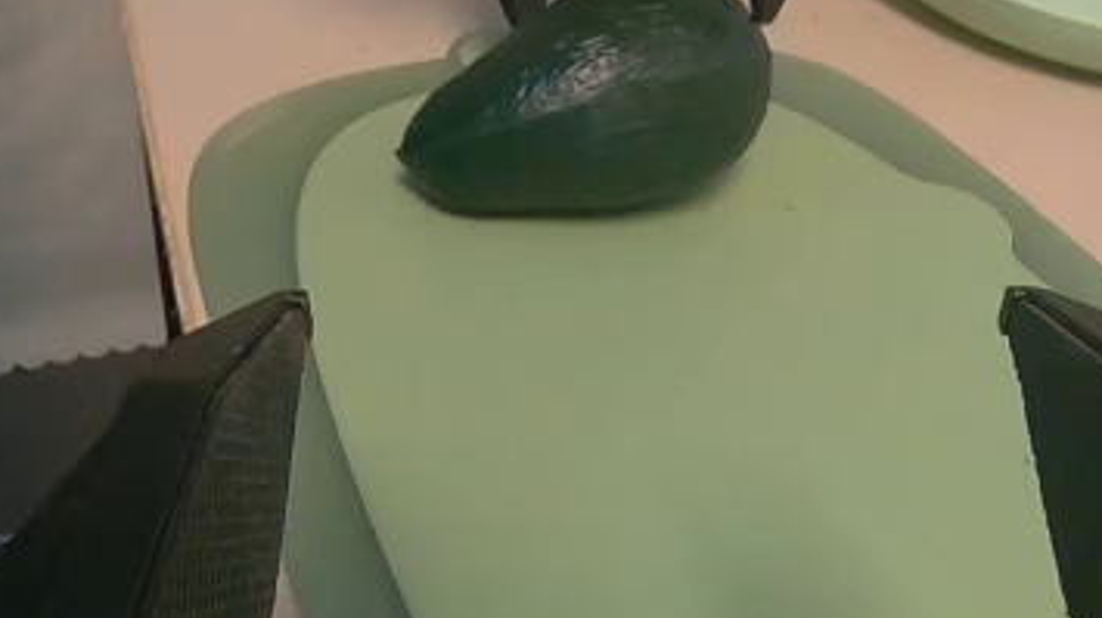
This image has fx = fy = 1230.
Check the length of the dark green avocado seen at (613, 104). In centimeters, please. 8.6 cm
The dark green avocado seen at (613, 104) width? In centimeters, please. 5.4 cm
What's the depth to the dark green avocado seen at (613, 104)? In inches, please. 11.6 in
